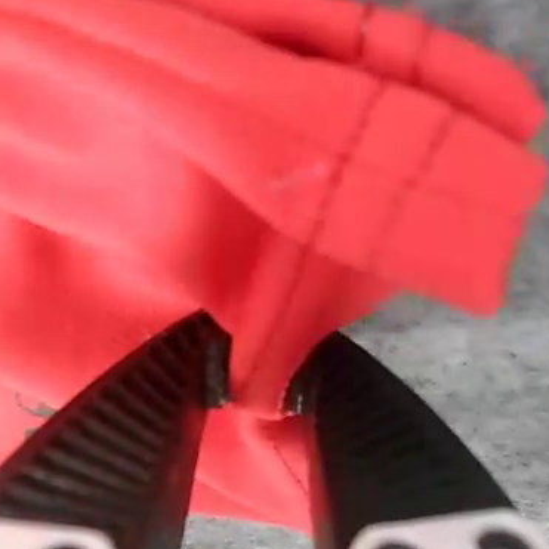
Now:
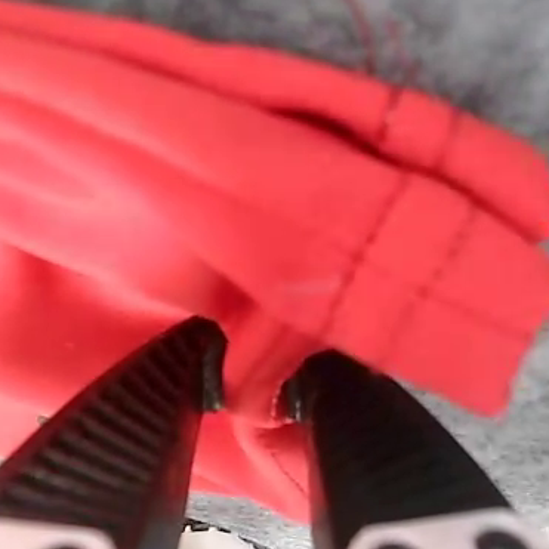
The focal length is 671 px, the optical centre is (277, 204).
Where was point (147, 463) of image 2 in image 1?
on the gripper
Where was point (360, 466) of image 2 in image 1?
on the gripper
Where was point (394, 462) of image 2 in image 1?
on the gripper
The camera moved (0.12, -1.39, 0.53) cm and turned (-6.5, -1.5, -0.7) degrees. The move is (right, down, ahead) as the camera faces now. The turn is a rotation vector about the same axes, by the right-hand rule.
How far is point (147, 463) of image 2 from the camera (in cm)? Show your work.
In image 1: it moves with the camera, so can't triangulate
Depth by eye ≈ 8.9 cm
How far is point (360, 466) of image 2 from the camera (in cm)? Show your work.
In image 1: it moves with the camera, so can't triangulate
Depth by eye ≈ 8.9 cm
